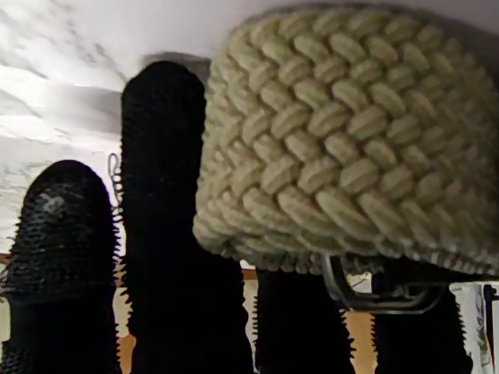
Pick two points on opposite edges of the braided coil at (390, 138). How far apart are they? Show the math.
True size ≈ 3.3 cm
Edges: (386, 256), (396, 13)
Size in the image = sqrt((396 - 386)^2 + (256 - 13)^2) = 243 px
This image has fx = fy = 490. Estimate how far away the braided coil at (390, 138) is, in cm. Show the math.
Distance = focal length * true size / size in the image = 490 * 3.3 / 243 = 6.7 cm
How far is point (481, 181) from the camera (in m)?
0.07
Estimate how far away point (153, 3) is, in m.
0.07
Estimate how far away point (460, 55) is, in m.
0.07
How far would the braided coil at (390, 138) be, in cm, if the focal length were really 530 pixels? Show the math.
Distance = focal length * true size / size in the image = 530 * 3.3 / 243 = 7.2 cm
